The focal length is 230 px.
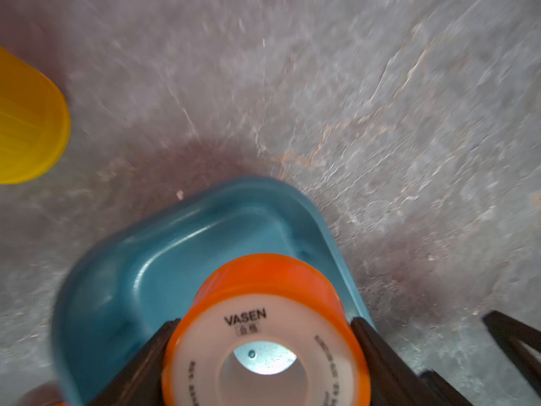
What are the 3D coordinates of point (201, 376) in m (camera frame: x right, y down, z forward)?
(-0.022, 0.050, 0.070)

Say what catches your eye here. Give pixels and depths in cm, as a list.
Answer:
- orange roll (268, 277): 7.1 cm

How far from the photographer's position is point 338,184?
0.210m

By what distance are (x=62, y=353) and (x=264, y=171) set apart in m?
0.168

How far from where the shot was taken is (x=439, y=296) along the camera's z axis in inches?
8.53

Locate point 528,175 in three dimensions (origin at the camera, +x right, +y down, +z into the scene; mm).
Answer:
(257, -26, 235)

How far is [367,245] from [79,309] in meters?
0.215

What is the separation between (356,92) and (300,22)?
0.265 feet

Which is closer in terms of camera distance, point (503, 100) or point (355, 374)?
point (355, 374)

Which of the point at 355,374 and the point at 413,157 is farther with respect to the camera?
the point at 413,157

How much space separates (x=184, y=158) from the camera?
0.194 m

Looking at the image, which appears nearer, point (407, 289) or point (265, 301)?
point (265, 301)

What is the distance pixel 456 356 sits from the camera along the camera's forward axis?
216 mm

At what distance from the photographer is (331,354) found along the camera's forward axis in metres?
0.071

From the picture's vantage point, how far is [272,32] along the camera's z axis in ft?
0.688

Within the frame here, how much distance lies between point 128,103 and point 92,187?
0.073 metres

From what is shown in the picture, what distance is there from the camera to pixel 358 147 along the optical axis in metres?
0.214

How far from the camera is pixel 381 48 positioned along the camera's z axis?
0.223m
